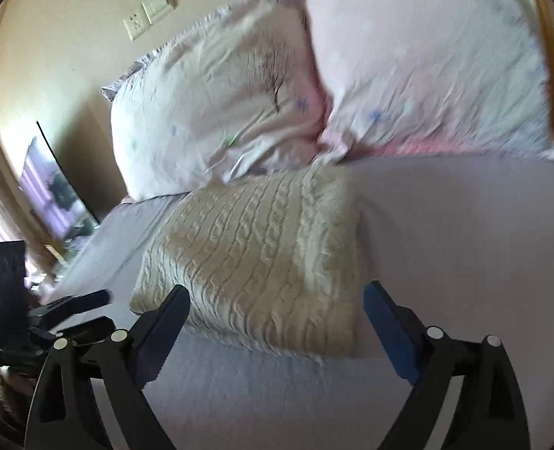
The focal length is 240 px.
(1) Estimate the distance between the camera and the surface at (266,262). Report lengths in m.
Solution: 0.185m
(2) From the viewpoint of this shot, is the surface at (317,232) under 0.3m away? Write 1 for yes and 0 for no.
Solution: 1
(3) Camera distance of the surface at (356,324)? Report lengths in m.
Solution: 0.172m
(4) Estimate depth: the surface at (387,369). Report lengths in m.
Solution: 0.135m
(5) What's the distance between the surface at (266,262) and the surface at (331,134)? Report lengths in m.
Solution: 0.261m
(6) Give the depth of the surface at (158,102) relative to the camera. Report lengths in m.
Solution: 0.367m
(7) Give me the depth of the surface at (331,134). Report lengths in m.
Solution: 0.352m
